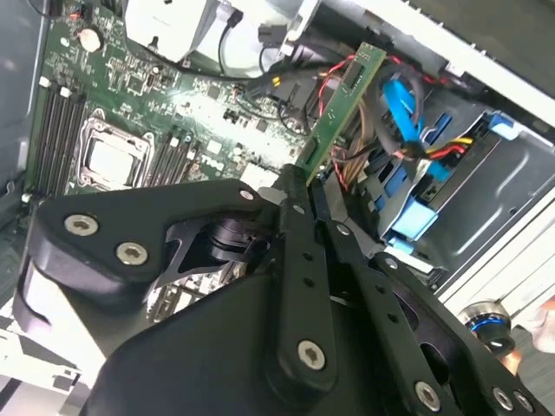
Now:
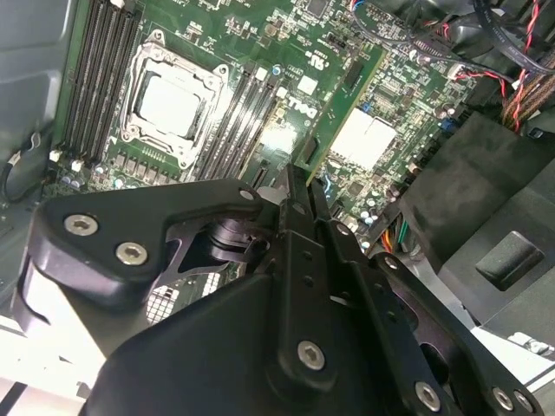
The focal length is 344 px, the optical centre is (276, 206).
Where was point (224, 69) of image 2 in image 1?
[150, 136]
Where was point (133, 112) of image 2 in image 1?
[84, 165]
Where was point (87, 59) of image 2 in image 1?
[47, 129]
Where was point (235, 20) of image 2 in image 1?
[155, 102]
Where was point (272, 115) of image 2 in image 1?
[190, 168]
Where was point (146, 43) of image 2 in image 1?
[90, 118]
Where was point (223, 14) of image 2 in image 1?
[146, 98]
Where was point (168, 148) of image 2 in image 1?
hidden
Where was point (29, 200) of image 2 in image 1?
[6, 231]
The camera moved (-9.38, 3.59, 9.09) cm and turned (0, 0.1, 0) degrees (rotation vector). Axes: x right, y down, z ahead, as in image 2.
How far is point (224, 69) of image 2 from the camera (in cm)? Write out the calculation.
Match in image 1: (150, 136)
Lens distortion: small
Corrected for the turn = (150, 136) rotated by (0, -0.1, 0) degrees = (149, 136)
Shift in x = 149 - 224 = -75 px
Pixels from centre = 149 - 276 = -127 px
Depth = (focal length * move right - pixels from centre * move ahead) / shift = (344 * (-9.38) - (-127) * 9.09) / (-75) = (-3226.72 - (-1154.43)) / (-75) = -2072.29 / (-75) = 27.6 cm
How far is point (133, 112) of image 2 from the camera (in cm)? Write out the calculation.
Match in image 1: (84, 165)
Lens distortion: small
Corrected for the turn = (84, 165) rotated by (0, -0.1, 0) degrees = (83, 165)
Shift in y = 165 - 112 = 53 px
Pixels from centre = 165 - 206 = -41 px
Depth = (focal length * move down - pixels from centre * move ahead) / shift = (344 * 3.59 - (-41) * 9.09) / 53 = (1234.96 - (-372.69)) / 53 = 1607.65 / 53 = 30.3 cm
